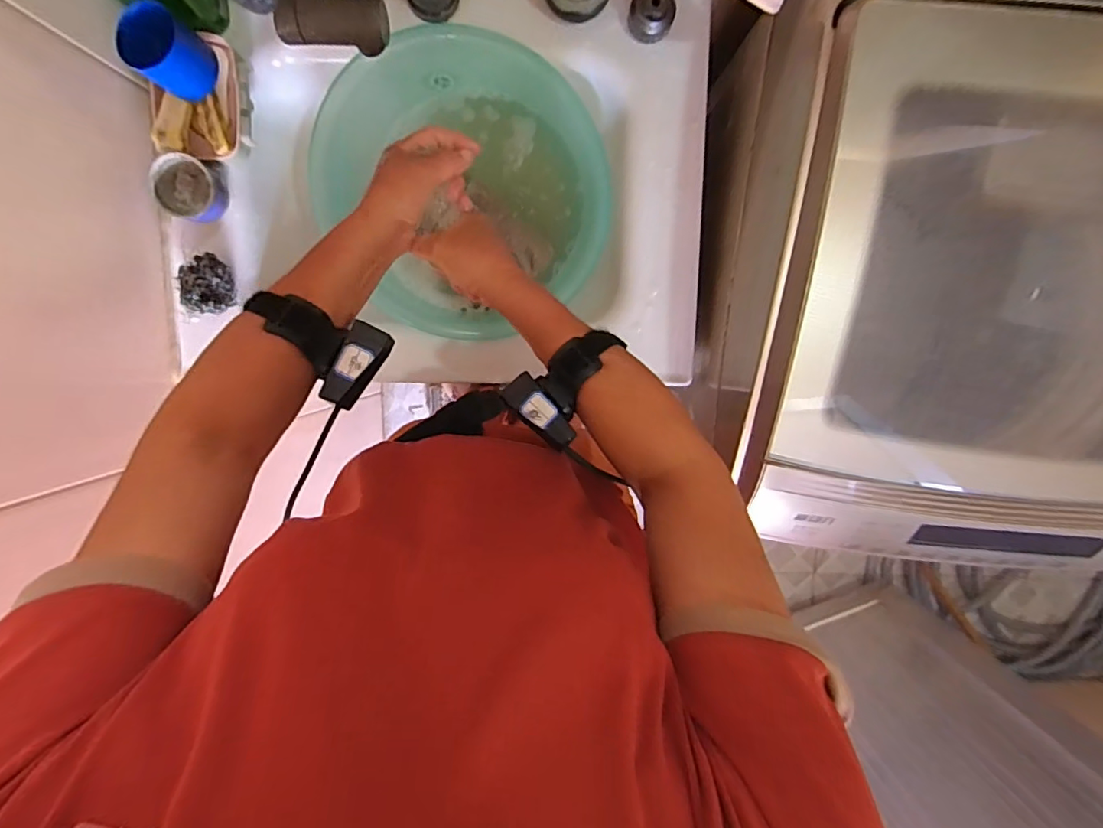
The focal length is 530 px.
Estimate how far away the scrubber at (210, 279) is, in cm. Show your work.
Opposite edges: (206, 251), (206, 313)
True size ≈ 7.0 cm
Size in pixels = 313 − 251 = 62 px
Depth = focal length × true size / size in pixels = 530 × 7.0 / 62 = 59.8 cm
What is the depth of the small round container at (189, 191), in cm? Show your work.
Opposite edges: (150, 186), (228, 186)
True size ≈ 8.5 cm
Size in pixels = 228 − 150 = 78 px
Depth = focal length × true size / size in pixels = 530 × 8.5 / 78 = 57.8 cm
